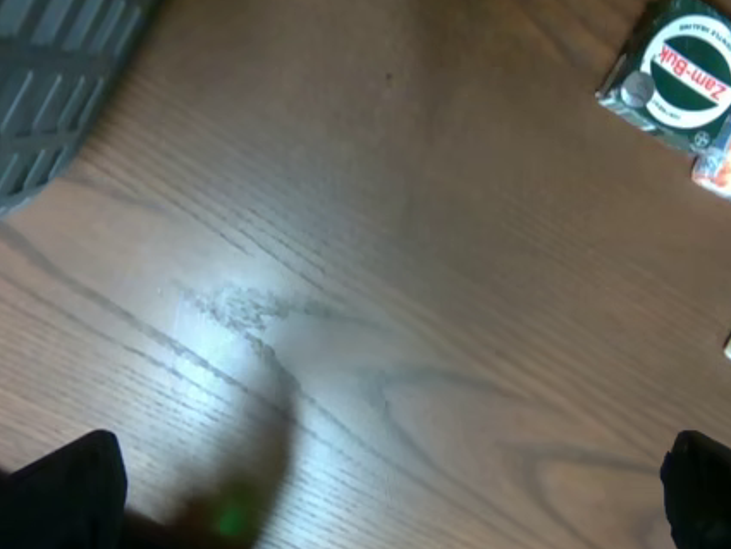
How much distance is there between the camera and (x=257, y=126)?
0.312 m

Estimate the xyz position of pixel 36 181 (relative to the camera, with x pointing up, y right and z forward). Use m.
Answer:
(0.046, -0.164, 0.283)

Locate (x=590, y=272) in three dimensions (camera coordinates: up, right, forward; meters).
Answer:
(0.001, 0.136, 0.330)

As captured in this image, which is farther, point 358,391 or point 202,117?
point 358,391

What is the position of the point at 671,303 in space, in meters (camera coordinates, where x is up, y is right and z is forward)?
(-0.018, 0.188, 0.333)

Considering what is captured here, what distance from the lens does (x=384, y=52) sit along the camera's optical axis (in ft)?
0.990

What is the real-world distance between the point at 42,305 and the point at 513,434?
299mm

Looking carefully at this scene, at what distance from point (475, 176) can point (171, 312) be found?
0.644ft

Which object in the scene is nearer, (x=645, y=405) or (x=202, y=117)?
(x=202, y=117)

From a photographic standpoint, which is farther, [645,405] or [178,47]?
[645,405]

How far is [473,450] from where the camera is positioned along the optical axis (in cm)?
35.8

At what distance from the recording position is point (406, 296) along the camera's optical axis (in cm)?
33.4

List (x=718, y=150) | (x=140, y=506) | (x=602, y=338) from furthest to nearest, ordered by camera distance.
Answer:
(x=140, y=506) > (x=602, y=338) > (x=718, y=150)

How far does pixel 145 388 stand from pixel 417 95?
23.9 cm

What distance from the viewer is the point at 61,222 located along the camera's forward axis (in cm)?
32.6

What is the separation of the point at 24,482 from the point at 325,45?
0.890ft

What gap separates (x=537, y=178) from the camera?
1.039ft

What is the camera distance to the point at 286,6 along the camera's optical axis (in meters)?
0.297

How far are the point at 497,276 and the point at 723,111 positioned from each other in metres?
0.148

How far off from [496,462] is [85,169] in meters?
0.305

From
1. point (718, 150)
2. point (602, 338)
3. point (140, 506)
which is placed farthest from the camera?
point (140, 506)

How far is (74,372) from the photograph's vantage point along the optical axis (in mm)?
347

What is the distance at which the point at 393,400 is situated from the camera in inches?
13.78
